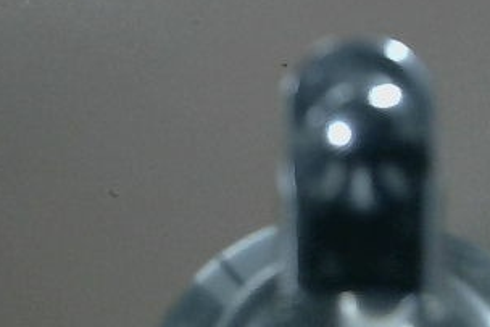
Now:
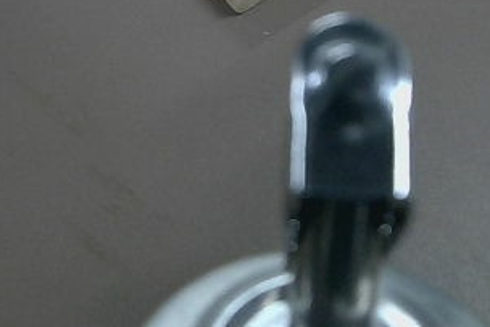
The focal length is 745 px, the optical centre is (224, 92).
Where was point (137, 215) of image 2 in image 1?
[3, 6]
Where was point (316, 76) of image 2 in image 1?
moved
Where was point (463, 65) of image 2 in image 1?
out of view
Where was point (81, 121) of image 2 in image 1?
out of view
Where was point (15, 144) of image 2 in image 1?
out of view
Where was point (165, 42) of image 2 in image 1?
out of view
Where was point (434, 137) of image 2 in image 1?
out of view
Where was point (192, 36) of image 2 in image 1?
out of view
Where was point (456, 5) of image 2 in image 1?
out of view
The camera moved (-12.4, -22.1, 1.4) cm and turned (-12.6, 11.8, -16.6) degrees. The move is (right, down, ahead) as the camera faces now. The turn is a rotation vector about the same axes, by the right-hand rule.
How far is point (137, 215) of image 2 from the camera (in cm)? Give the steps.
In image 1: (3, 6)
Lens distortion: small
Corrected for the turn = (3, 6) rotated by (12.6, -11.8, 16.6) degrees = (-130, -276)
Parallax in y = -276 - 215 = -491 px
Pixels from centre = -276 - 92 = -368 px
Depth = (focal length * move down - pixels from centre * move ahead) / parallax = (745 * (-22.1) - (-368) * 1.4) / (-491) = (-16464.5 - (-515.2)) / (-491) = -15949.3 / (-491) = 32.5 cm
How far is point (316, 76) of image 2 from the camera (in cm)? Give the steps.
In image 1: it moved, so can't triangulate
Estimated depth: about 13.5 cm
